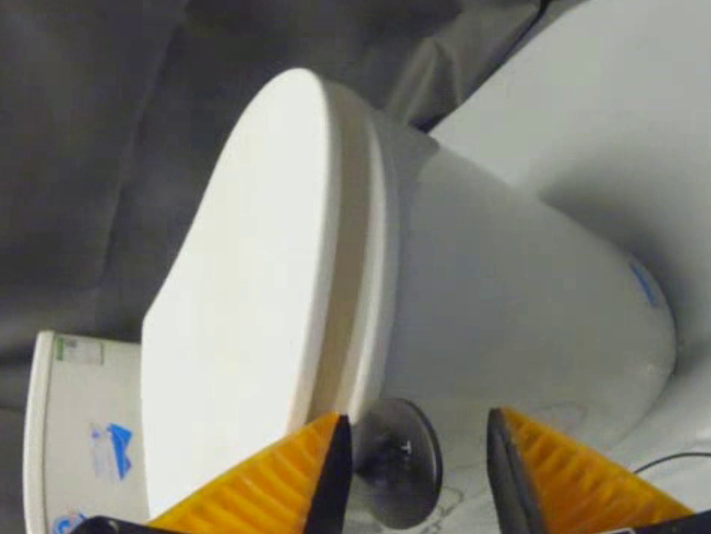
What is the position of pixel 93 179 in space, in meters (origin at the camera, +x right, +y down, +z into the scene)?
(-0.566, -0.195, 0.909)

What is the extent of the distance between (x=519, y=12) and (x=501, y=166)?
13.50 inches

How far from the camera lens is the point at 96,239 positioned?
1.031 m

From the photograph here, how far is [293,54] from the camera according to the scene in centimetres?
83.6

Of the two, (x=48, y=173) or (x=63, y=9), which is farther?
(x=48, y=173)

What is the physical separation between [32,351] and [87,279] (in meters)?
0.416

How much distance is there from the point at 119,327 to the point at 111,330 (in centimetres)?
3.1

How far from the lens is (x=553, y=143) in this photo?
0.690 meters

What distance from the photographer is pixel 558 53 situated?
724 mm

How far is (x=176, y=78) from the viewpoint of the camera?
806mm

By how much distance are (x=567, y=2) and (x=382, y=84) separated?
42.9 cm

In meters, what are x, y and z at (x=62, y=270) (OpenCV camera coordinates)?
(-0.745, 0.027, 1.059)

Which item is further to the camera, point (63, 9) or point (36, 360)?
point (63, 9)

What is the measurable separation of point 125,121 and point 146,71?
124 mm

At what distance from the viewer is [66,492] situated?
0.402 meters

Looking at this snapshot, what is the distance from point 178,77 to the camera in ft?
2.637

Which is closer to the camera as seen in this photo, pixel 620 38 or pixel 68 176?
pixel 620 38

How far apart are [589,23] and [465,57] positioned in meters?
0.269

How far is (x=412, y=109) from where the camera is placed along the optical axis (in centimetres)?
95.4

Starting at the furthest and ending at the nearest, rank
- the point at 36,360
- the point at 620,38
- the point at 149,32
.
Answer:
the point at 149,32 > the point at 620,38 > the point at 36,360

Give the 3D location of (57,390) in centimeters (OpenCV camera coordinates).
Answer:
(-38.0, 18.5, 50.6)

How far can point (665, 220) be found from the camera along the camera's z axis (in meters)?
0.491

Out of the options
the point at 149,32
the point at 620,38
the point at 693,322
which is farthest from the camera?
the point at 149,32
